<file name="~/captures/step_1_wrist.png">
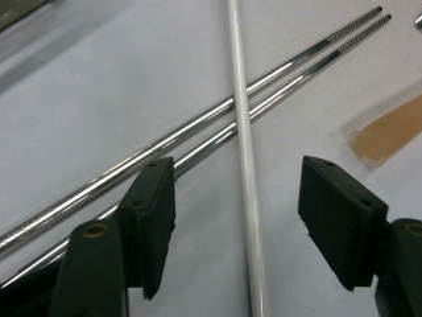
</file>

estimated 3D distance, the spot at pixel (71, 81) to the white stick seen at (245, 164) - 9.7 cm
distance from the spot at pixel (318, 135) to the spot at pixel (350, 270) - 8.8 cm
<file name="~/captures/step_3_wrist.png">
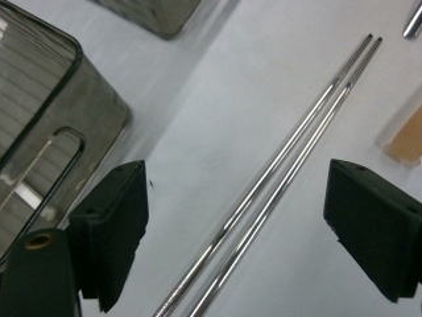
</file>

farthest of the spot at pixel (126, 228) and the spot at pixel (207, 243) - the spot at pixel (207, 243)
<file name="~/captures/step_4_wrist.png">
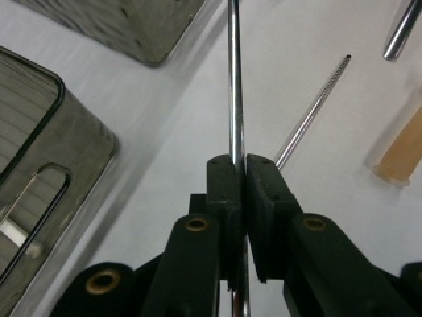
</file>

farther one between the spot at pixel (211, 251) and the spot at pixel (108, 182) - the spot at pixel (108, 182)
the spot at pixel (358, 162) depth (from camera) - 18.4 cm
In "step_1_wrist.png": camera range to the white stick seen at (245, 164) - 14.3 cm
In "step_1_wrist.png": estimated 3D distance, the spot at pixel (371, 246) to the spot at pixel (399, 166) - 10.1 cm
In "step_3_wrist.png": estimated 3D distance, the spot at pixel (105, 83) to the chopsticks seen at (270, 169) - 11.1 cm
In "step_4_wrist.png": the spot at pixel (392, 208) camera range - 17.6 cm
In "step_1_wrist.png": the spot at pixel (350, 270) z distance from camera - 7.4 cm
